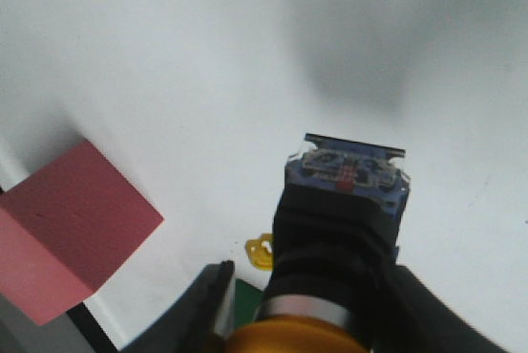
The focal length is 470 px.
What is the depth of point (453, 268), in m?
0.219
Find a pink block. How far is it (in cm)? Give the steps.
Position in the image: (74, 219)
Opposite edges: (15, 186), (106, 280)
Span in pixels = sqrt((106 - 15)^2 + (280 - 186)^2) = 131 px
Real span ≈ 5.8 cm
Distance = focal length * real span / span in pixels = 470 * 5.8 / 131 = 20.8 cm
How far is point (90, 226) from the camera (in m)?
0.229
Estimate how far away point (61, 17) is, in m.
0.214
